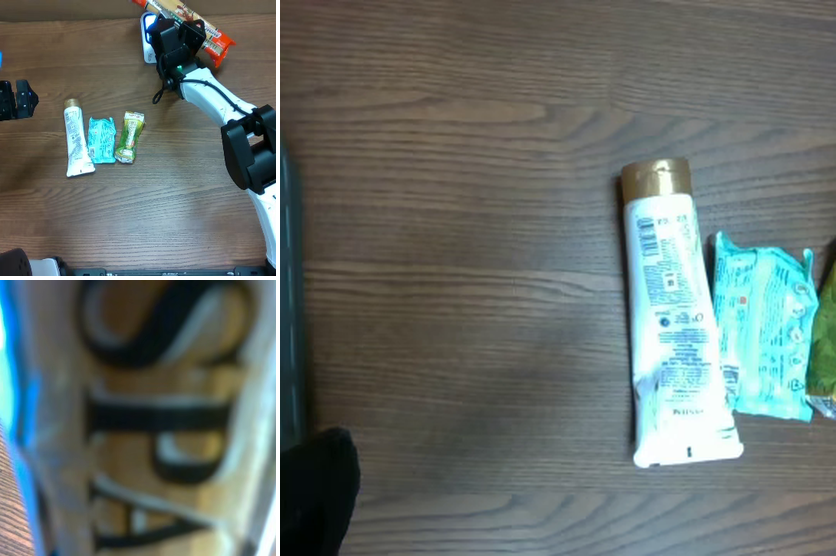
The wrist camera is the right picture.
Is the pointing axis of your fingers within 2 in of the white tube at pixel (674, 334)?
no
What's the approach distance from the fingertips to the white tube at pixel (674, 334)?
Approximately 219 mm.
